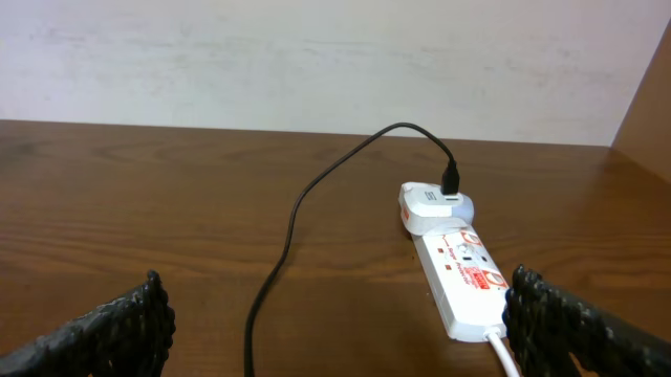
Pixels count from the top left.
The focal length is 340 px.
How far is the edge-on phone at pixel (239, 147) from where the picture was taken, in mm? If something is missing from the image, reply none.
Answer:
none
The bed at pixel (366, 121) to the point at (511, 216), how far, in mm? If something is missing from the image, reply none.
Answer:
none
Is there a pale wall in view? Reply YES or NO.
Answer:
YES
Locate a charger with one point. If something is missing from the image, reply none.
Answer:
(294, 219)
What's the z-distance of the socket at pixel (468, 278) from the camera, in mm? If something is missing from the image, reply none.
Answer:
I'd say 288 mm.
